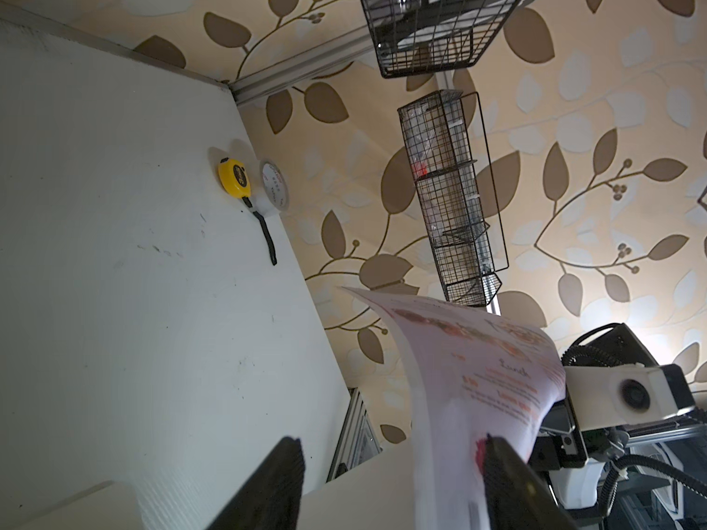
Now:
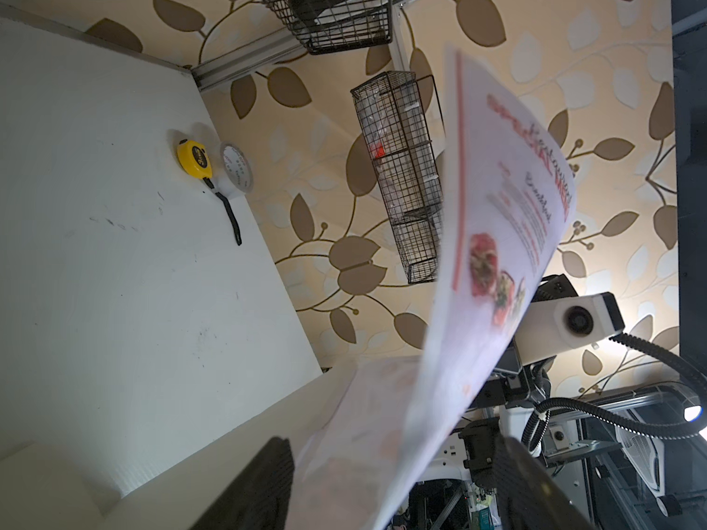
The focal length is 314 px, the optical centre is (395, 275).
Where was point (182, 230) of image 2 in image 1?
[222, 253]
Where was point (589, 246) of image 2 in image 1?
[634, 269]
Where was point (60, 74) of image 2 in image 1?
[110, 94]
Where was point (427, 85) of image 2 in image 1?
[471, 102]
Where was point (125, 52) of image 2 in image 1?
[170, 68]
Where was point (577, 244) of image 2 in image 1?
[622, 267]
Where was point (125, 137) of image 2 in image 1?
[170, 158]
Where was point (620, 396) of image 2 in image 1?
[661, 427]
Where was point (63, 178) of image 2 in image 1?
[113, 205]
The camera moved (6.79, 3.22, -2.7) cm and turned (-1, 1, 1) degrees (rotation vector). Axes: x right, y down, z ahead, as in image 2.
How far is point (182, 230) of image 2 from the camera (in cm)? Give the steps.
Match in image 1: (222, 253)
Lens distortion: small
With the camera's turn undone = (222, 253) rotated by (1, -1, -1) degrees = (214, 250)
Shift in x = 214 − 182 = 32 px
Pixels from centre = 214 − 395 = -181 px
Depth = (focal length × move right − pixels from centre × move ahead) ÷ shift = (314 × 6.79 − (-181) × (-2.7)) ÷ 32 = (2132.06 − 488.7) ÷ 32 = 1643.36 ÷ 32 = 51.4 cm
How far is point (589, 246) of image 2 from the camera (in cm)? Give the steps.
Match in image 1: (634, 269)
Lens distortion: small
With the camera's turn undone = (634, 269) rotated by (1, -1, -1) degrees = (625, 260)
Shift in x = 625 − 589 = 36 px
Pixels from centre = 625 − 395 = 230 px
Depth = (focal length × move right − pixels from centre × move ahead) ÷ shift = (314 × 6.79 − 230 × (-2.7)) ÷ 36 = (2132.06 − (-621)) ÷ 36 = 2753.06 ÷ 36 = 76.5 cm
